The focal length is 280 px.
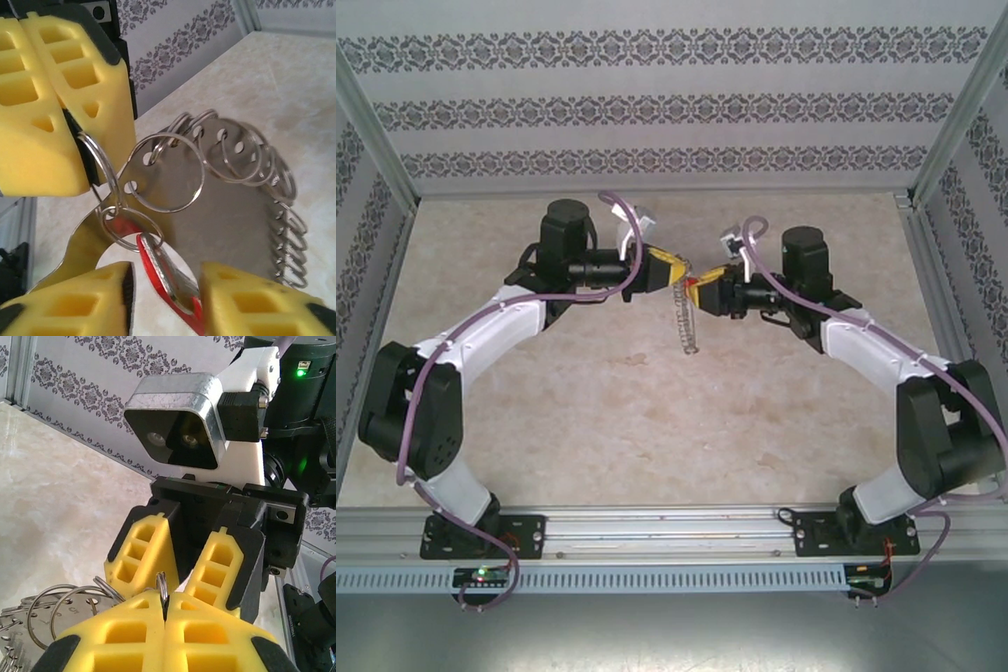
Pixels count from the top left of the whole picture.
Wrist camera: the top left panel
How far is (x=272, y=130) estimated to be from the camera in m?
0.431

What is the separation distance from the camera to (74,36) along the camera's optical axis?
3.70 inches

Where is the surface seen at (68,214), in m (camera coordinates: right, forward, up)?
(-0.208, 0.569, -0.097)

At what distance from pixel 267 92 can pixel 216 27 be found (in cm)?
32.9

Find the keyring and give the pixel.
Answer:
(244, 181)

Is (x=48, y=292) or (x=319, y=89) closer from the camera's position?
(x=48, y=292)

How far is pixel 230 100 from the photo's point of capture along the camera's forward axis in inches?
21.59

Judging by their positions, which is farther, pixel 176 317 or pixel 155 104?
pixel 155 104

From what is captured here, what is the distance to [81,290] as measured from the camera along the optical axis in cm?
7.0

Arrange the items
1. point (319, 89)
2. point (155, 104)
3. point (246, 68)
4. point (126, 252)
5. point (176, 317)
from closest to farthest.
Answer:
point (176, 317) < point (126, 252) < point (319, 89) < point (246, 68) < point (155, 104)

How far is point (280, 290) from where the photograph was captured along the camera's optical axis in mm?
70

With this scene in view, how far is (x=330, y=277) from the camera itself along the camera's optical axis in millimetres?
258

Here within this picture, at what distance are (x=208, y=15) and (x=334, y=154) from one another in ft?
1.746

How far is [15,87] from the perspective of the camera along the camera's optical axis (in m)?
0.077

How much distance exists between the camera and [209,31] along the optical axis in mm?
726

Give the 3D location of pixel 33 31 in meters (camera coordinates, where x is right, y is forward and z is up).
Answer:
(-0.045, 0.090, 0.045)

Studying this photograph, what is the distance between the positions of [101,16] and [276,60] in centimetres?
51.1

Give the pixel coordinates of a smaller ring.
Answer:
[119,227]

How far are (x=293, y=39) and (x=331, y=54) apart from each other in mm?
123

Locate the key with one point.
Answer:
(154, 260)
